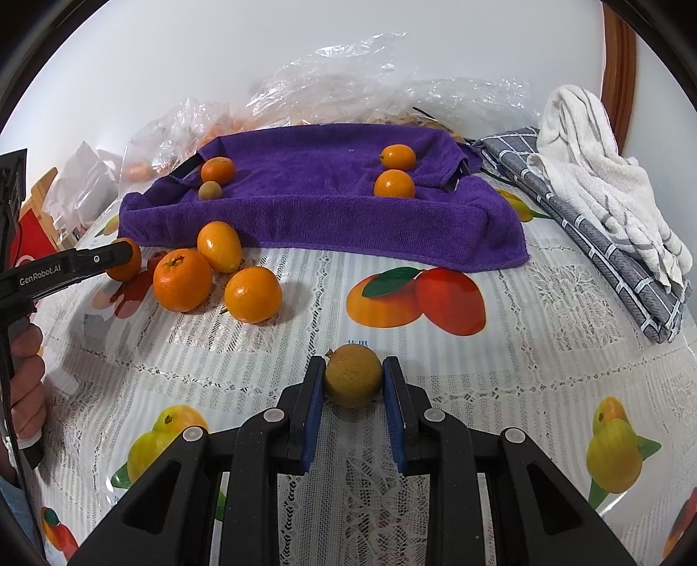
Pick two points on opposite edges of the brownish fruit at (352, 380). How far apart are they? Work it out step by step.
Actual size: about 2.7 cm
Opposite edges: (350, 407), (357, 343)
Size in pixels = sqrt((357 - 350)^2 + (407 - 343)^2) = 64 px
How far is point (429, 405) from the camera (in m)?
0.084
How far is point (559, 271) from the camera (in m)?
0.169
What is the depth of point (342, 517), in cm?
8.3
